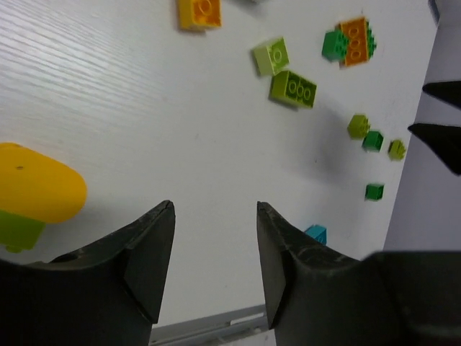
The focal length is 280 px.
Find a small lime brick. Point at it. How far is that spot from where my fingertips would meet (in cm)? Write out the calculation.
Where the fingertips would meet: at (214, 207), depth: about 14.9 cm
Small lime brick: at (359, 125), depth: about 47.6 cm
Forward = object depth - fingertip depth = 47.6 - 14.9 = 32.7 cm
Right of the fingertips: about 23.2 cm
Down from the fingertips: about -10.1 cm
Total distance = sqrt(forward^2 + right^2 + down^2) = sqrt(32.7^2 + 23.2^2 + (-10.1)^2) = 41.3 cm
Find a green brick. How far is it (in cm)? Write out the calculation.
Pixel: (292, 89)
Edges: (289, 103), (297, 74)
Apparent size = sqrt((297 - 289)^2 + (103 - 74)^2) = 30 px
True size: about 3.5 cm
Distance = focal length * true size / apparent size = 280 * 3.5 / 30 = 32.7 cm
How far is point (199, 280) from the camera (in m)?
0.322
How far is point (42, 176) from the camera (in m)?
0.174
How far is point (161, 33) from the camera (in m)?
0.240
